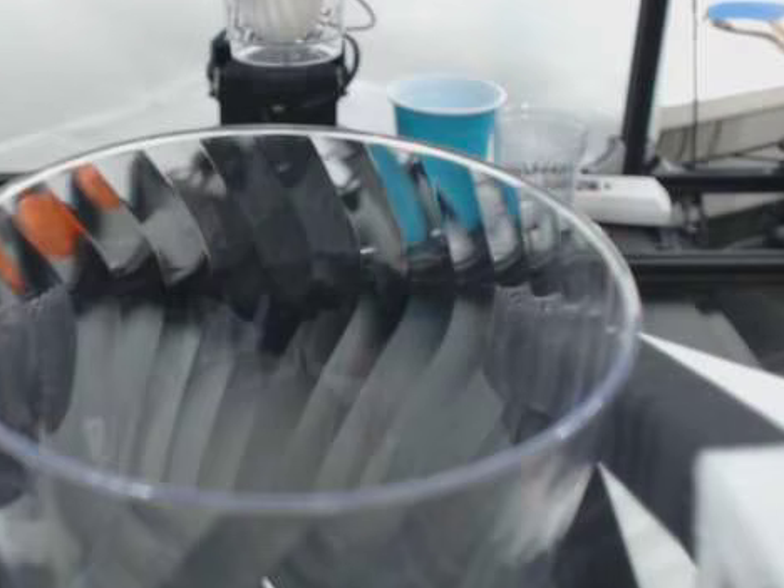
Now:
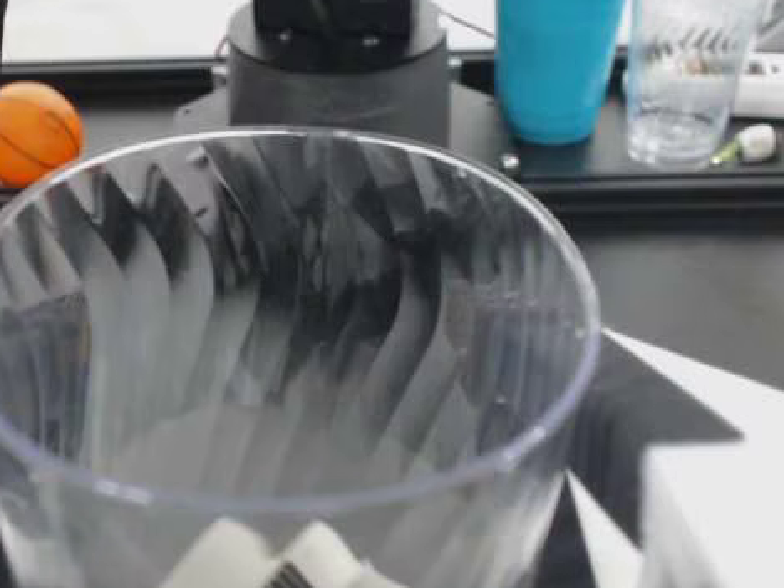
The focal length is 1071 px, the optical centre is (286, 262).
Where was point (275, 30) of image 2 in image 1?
hidden
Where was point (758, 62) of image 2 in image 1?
[593, 181]
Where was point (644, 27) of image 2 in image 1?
[504, 154]
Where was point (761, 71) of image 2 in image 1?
[597, 187]
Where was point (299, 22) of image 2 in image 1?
hidden
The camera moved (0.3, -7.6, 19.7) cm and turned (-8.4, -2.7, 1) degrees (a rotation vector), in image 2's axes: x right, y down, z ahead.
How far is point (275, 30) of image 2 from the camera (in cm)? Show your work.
In image 1: hidden, so can't triangulate
Depth by eye: about 58.9 cm
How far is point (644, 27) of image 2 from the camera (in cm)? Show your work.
In image 1: (504, 154)
Lens distortion: small
With the camera's turn undone = (504, 154) rotated by (8.4, 2.7, -1) degrees = (560, -15)
Disparity in x = 560 - 644 = -84 px
Pixels from centre = 560 - 286 = 274 px
Depth = (focal length * move right - pixels from centre * move ahead) / disparity = (1071 * 0.3 - 274 * 19.7) / (-84) = (321.3 - 5397.8) / (-84) = -5076.5 / (-84) = 60.4 cm
